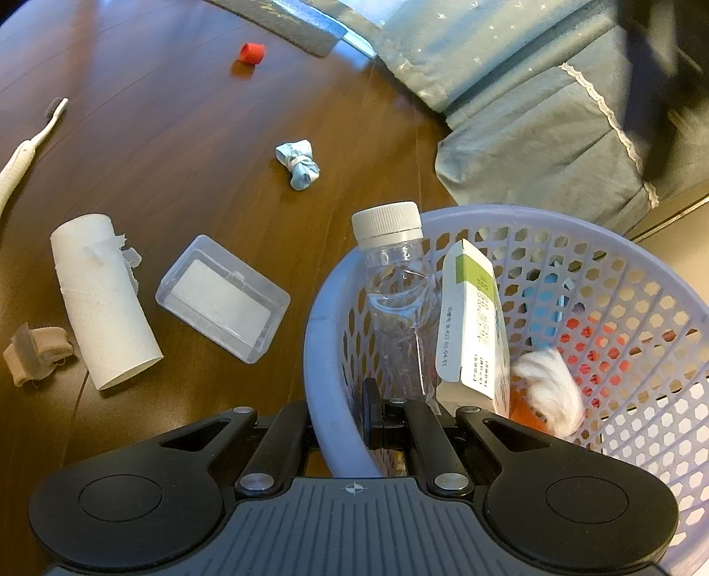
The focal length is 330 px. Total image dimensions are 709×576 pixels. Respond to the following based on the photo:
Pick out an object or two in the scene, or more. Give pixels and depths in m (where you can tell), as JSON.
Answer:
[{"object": "clear plastic box", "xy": [222, 297]}, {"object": "clear bottle", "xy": [399, 301]}, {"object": "white wad", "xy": [550, 390]}, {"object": "beige scrap", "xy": [36, 350]}, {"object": "cardboard roll", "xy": [104, 301], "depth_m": 0.153}, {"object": "toothbrush", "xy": [27, 151]}]

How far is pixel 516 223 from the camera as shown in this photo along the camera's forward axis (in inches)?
6.69

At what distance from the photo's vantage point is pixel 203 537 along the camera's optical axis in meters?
0.04

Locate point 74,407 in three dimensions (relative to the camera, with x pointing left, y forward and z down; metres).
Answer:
(0.151, 0.133, 0.048)

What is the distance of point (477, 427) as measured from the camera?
7.7 cm

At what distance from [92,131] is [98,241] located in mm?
150

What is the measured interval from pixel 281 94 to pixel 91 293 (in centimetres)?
39.1

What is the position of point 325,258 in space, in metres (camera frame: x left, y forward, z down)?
(0.018, 0.293, -0.057)

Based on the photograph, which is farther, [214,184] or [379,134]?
[379,134]

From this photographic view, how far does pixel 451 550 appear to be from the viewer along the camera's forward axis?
0.134 feet

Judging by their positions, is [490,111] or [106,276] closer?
[106,276]

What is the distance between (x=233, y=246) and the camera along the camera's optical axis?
0.24 m

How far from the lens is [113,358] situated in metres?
0.15

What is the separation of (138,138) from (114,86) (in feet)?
0.36

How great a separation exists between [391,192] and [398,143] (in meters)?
0.18

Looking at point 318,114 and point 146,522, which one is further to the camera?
point 318,114

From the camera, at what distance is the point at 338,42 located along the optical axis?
64.5 centimetres

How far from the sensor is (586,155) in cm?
38.8
